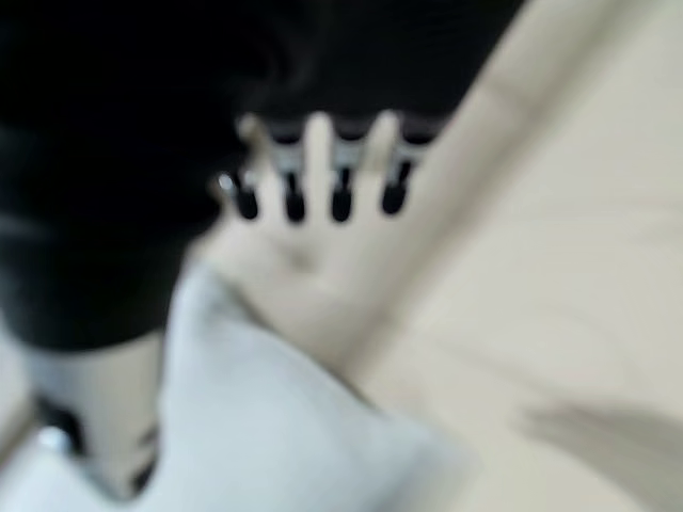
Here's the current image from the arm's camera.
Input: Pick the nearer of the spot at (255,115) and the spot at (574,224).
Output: spot at (255,115)
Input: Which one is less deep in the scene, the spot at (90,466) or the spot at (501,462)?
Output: spot at (90,466)
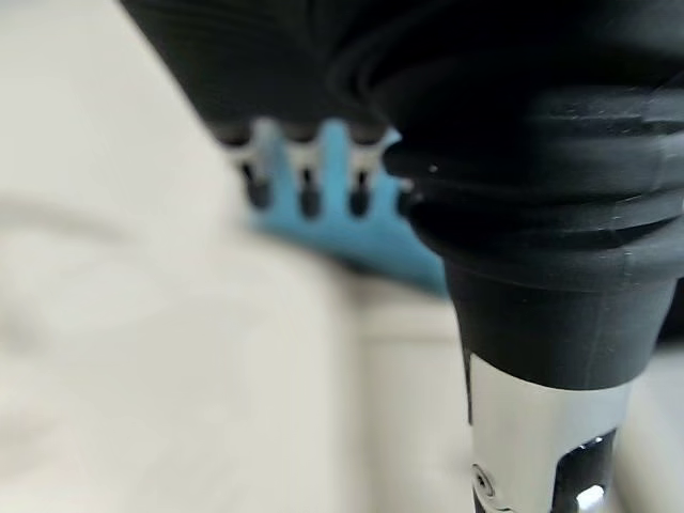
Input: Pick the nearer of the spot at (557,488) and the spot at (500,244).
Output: spot at (500,244)
